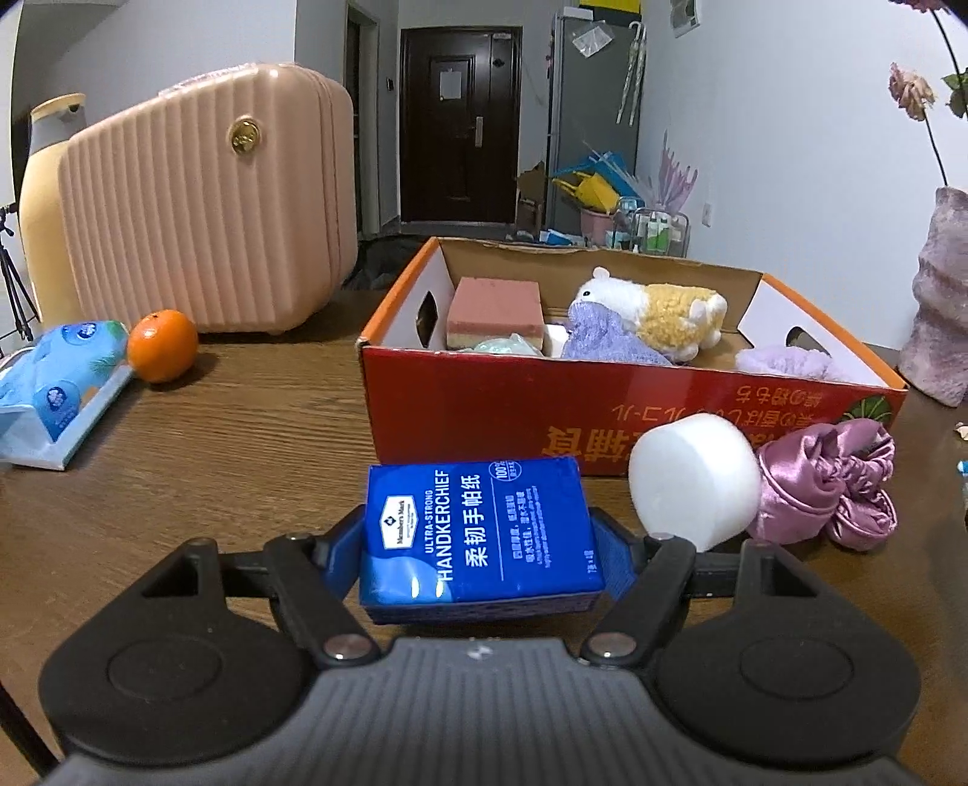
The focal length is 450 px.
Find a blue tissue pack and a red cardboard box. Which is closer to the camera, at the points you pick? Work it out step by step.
Blue tissue pack: at (489, 539), depth: about 13.0 cm
Red cardboard box: at (438, 405), depth: about 21.0 cm
Compare the depths: 13.0 < 21.0
Answer: blue tissue pack
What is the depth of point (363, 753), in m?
0.038
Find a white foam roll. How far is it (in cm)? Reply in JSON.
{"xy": [694, 470], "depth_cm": 16.1}
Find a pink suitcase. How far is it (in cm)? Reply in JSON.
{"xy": [210, 200], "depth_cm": 28.6}
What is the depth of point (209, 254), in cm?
31.1
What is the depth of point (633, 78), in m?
2.128
